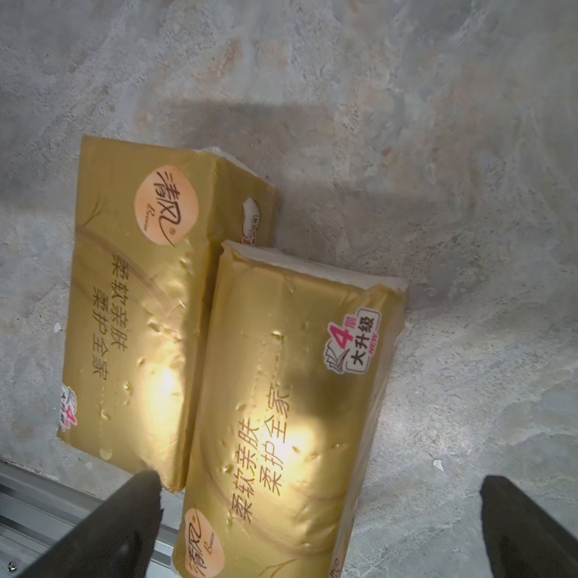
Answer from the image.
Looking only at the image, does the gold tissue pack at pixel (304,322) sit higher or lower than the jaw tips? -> higher
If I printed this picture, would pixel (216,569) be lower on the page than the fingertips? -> yes
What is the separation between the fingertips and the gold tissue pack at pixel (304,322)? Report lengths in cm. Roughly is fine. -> 5 cm
